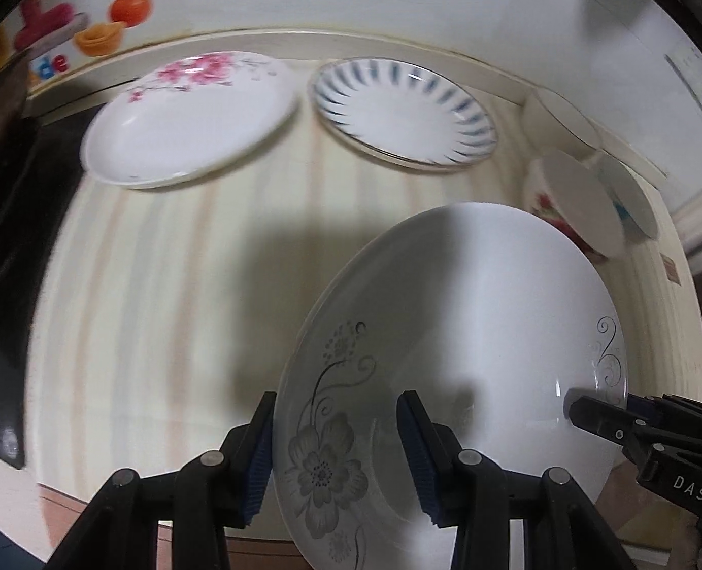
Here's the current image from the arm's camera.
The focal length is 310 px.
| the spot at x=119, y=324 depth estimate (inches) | 8.5 |
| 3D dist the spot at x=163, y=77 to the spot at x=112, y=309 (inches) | 12.8 |
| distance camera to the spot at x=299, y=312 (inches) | 9.6 |
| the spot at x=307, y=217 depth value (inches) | 10.8 |
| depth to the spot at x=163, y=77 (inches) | 11.9 |
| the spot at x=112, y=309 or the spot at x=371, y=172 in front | spot at x=112, y=309 |
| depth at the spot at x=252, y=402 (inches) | 8.5 |
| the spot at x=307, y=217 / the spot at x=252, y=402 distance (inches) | 6.5 |
